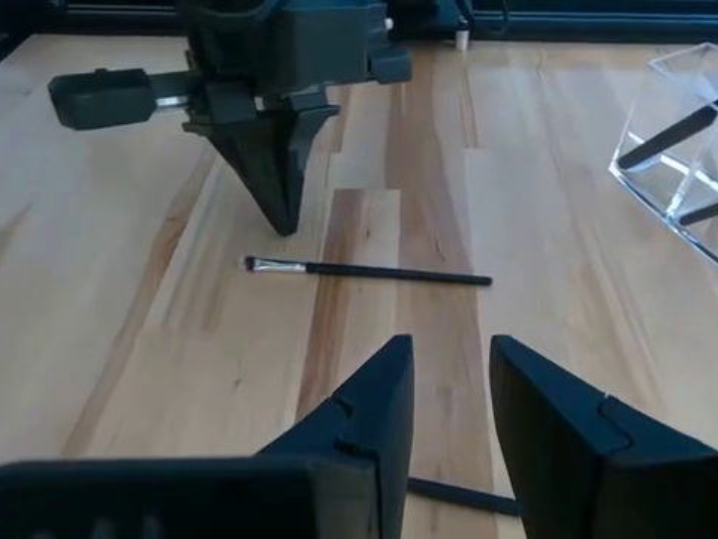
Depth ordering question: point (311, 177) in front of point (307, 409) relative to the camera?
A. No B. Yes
A.
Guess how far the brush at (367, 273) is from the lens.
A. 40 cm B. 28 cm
B.
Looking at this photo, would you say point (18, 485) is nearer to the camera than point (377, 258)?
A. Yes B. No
A.
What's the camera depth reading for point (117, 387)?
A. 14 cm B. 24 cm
B.
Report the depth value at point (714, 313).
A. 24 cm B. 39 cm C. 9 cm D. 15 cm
A.
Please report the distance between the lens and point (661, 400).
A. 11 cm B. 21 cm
B.
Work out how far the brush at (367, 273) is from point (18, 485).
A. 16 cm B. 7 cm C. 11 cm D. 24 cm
D.
